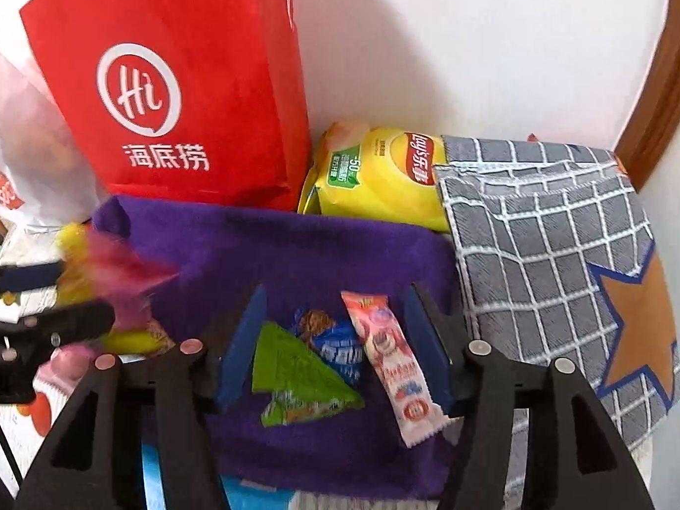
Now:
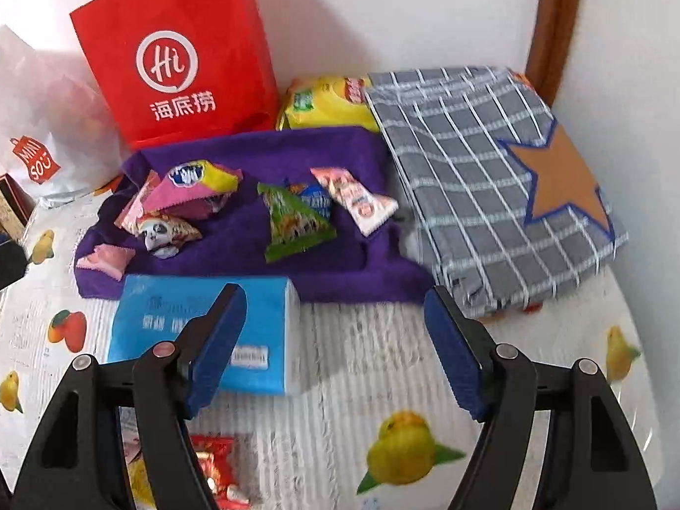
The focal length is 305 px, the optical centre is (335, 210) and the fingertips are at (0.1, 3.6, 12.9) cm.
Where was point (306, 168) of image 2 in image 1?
[336, 287]
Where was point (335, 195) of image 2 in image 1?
[373, 360]
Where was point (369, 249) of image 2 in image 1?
[410, 455]
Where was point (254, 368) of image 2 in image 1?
out of view
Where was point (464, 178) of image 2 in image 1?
[548, 335]
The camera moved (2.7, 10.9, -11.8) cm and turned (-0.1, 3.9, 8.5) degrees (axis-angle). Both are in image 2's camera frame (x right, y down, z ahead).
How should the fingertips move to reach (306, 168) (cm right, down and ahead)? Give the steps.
Match in image 1: (336, 287)
Lens distortion: small
Without the rotation = (336, 287) rotated by (0.1, -3.9, -8.5) degrees = (327, 287)
Shift in y = 287 − 168 = 119 px
Pixels from centre = 287 − 210 = 77 px
Depth = (focal length × move down − pixels from centre × move ahead) / shift = (305 × 10.9 − 77 × (-11.8)) / 119 = (3324.5 − (-908.6)) / 119 = 4233.1 / 119 = 35.6 cm
Right of the camera = (x − centre x) × depth / focal length = (306 − 335) × 35.6 / 305 = -3.4 cm
Down from the camera = (y − centre y) × depth / focal length = (168 − 210) × 35.6 / 305 = -4.9 cm
Offset = (right, down, depth) − fingertips = (-3.4, -4.9, 35.6) − (0.1, 3.6, 12.9) = (-3.5, -8.5, 22.7) cm
If I closed now, would that point be between the fingertips? no
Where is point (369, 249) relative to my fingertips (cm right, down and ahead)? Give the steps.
Match in image 1: (410, 455)
Lens distortion: too large to triangulate
Estimated depth ≈ 26.3 cm
Right of the camera = (x − centre x) × depth / focal length = (369 − 335) × 26.3 / 305 = 2.9 cm
Down from the camera = (y − centre y) × depth / focal length = (249 − 210) × 26.3 / 305 = 3.4 cm
Offset = (right, down, depth) − fingertips = (2.9, 3.4, 26.3) − (0.1, 3.6, 12.9) = (2.8, -0.2, 13.4) cm
If I closed now, would that point be between the fingertips? no
